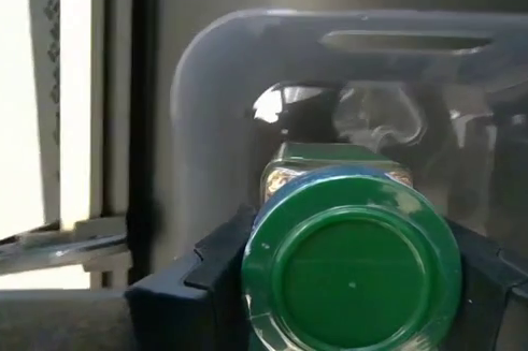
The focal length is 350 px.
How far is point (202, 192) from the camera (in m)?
0.18
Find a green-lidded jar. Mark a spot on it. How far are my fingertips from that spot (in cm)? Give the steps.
Where the fingertips would meet: at (332, 222), depth ≈ 11.0 cm
Green-lidded jar: at (351, 276), depth ≈ 6.6 cm
Ahead = object depth - fingertip depth = 6.6 - 11.0 = -4.4 cm
Right of the fingertips ≈ 0.0 cm
Down from the fingertips ≈ 0.3 cm
Total distance = sqrt(ahead^2 + right^2 + down^2) = sqrt((-4.4)^2 + 0.0^2 + 0.3^2) = 4.4 cm
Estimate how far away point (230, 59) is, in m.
0.17
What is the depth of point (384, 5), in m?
0.17
